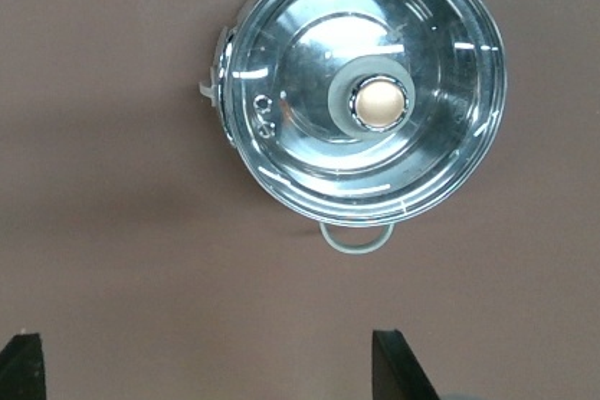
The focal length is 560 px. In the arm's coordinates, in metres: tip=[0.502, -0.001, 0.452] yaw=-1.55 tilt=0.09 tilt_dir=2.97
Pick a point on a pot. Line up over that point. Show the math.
Pot: pixel (354, 89)
Spot straight below the gripper: (235, 129)
Offset right in the image ≈ 0.094 m
Offset up in the image ≈ 0.041 m
Image right, in the arm's axes = (cos(yaw), sin(yaw)) = (cos(-1.55), sin(-1.55)) = (0.021, -1.000)
Image up, in the arm's axes = (-sin(yaw), cos(yaw)) = (1.000, 0.021)
Move = offset right · image right + offset up · image up = 0.094 · (0.021, -1.000) + 0.041 · (1.000, 0.021) = (0.043, -0.093) m
Goal = tip + move = (0.502, -0.001) + (0.043, -0.093) = (0.545, -0.094) m
Length of the move = √(0.043² + (-0.093)²) = 0.102 m
Lined up to begin with (within 0.02 m)? 0.102 ≥ 0.02, so no
